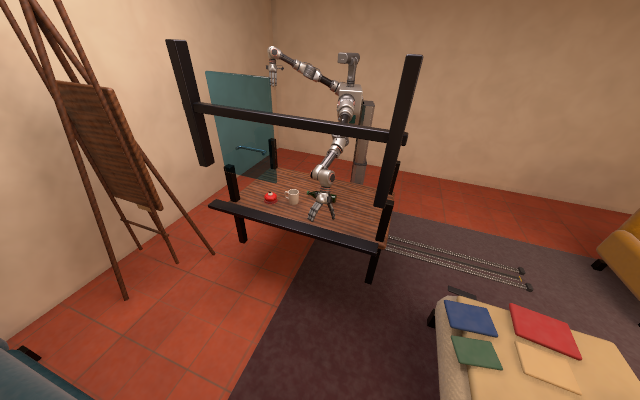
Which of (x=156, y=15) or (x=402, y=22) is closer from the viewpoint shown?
(x=156, y=15)

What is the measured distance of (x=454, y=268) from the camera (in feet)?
7.47

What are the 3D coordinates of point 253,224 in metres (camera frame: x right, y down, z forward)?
(-0.798, 0.294, 2.739)

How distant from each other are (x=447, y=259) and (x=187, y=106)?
2.60 meters

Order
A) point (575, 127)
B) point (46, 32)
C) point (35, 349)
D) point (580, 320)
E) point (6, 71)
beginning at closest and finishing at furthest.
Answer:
point (46, 32) → point (6, 71) → point (35, 349) → point (580, 320) → point (575, 127)

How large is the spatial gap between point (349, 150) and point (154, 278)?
341.5 centimetres

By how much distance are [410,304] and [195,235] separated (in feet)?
7.53

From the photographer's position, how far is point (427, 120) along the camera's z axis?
11.688 feet

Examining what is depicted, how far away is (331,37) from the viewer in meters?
3.42

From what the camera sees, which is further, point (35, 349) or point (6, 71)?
point (35, 349)

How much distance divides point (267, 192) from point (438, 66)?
303.7cm

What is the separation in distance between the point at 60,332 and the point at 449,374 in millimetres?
2630

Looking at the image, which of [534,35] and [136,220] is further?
[534,35]

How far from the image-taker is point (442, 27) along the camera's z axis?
2.95m

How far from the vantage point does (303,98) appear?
13.265ft

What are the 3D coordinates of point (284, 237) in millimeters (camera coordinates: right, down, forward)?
(-401, 424, 2582)

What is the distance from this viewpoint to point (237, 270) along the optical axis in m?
2.18

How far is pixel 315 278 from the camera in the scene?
6.972ft

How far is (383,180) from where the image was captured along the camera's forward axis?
1069 millimetres

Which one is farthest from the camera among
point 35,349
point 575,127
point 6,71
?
point 575,127

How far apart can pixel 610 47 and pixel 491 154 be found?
152.1cm

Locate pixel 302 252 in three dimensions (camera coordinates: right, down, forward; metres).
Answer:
(-0.185, 0.554, 2.410)

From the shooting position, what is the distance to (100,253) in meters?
2.04
